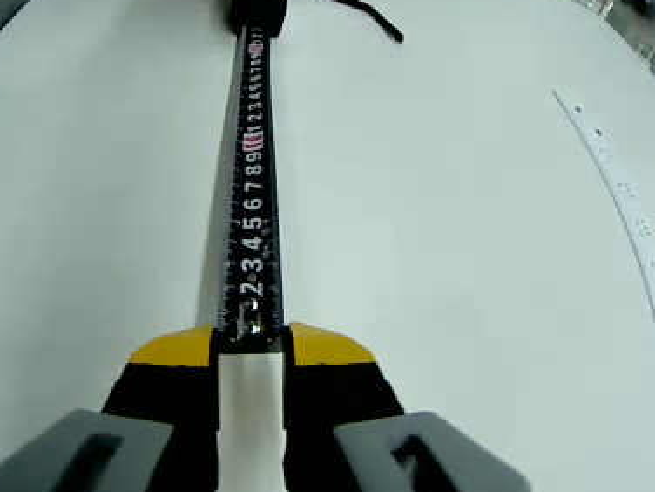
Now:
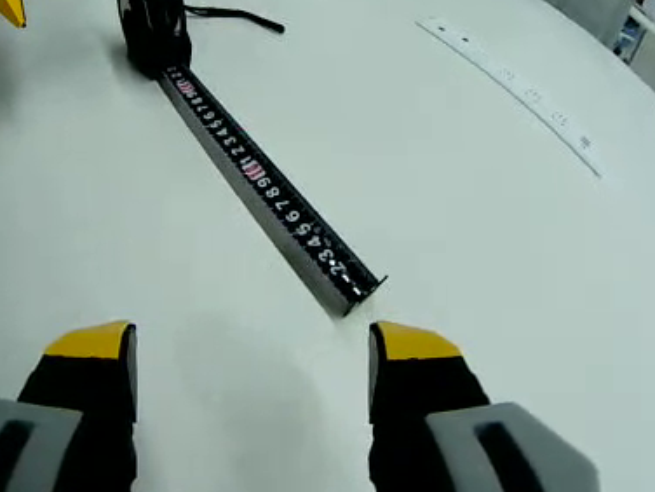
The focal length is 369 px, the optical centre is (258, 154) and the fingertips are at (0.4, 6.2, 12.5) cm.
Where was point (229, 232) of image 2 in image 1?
[194, 196]
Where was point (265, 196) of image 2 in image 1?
[242, 170]
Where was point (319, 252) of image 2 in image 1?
[247, 256]
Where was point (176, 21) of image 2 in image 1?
out of view
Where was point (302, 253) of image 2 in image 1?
[224, 247]
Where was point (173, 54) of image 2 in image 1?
[264, 16]
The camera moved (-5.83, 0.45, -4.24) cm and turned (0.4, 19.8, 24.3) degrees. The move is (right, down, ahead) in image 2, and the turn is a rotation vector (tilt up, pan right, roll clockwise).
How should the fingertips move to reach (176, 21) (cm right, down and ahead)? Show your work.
In image 1: out of view, so can't triangulate
Depth ≈ 28.8 cm
Right of the camera ≈ -6.8 cm
Down from the camera ≈ -11.0 cm
Offset = (right, down, depth) − fingertips = (-6.8, -11.0, 28.8) − (0.4, 6.2, 12.5) = (-7.2, -17.2, 16.3) cm
Between the fingers? no
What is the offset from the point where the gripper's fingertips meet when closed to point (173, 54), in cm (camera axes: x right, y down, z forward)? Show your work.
In image 1: (264, 16)
Lens distortion: small
With the camera's turn undone = (264, 16) rotated by (-0.4, -19.8, -24.3) degrees = (72, 46)
Disparity in x = 72 − 173 = -101 px
Pixels from centre = 72 − 258 = -186 px
Depth = (focal length × move right − pixels from centre × move ahead) / disparity = (369 × (-5.83) − (-186) × (-4.24)) / (-101) = (-2151.27 − 788.64) / (-101) = -2939.91 / (-101) = 29.1 cm
Right of the camera ≈ -7.1 cm
Down from the camera ≈ -8.2 cm
Offset = (right, down, depth) − fingertips = (-7.1, -8.2, 29.1) − (0.4, 6.2, 12.5) = (-7.5, -14.4, 16.6) cm
Between the fingers? no
